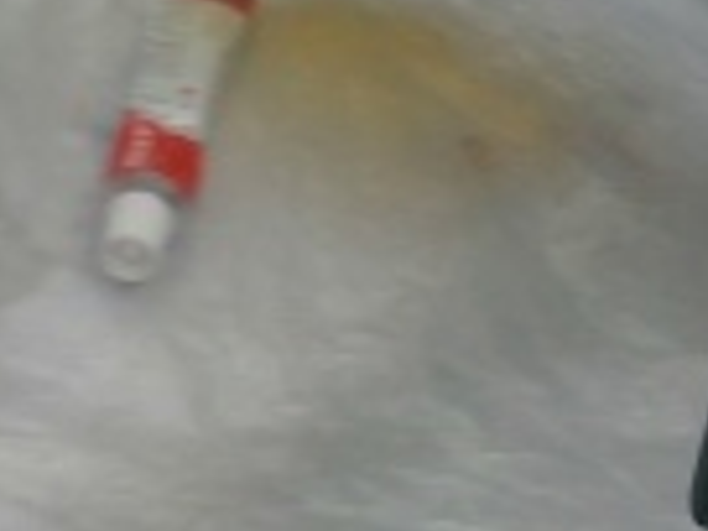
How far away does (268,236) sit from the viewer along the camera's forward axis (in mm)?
280

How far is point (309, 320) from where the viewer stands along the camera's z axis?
26.3 centimetres

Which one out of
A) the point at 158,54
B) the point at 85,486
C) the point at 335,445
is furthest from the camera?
the point at 158,54

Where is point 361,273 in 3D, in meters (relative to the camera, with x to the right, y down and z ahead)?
(0.001, 0.002, 0.280)

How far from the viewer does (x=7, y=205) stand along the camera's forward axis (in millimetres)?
263

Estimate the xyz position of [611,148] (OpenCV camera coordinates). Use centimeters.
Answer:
(6.9, -3.2, 34.6)

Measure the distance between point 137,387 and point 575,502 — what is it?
0.308ft

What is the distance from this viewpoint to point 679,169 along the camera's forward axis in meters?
0.347

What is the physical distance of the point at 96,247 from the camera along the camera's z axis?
26.0 cm

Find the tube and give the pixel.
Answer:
(163, 132)

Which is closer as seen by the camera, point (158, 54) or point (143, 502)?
point (143, 502)

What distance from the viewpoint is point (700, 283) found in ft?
1.022

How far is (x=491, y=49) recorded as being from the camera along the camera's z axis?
0.369m

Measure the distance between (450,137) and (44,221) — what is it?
0.121m

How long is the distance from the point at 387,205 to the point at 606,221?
0.195 feet

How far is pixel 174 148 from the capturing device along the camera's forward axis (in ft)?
0.897

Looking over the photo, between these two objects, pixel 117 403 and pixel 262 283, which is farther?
pixel 262 283

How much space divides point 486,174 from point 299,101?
54 mm
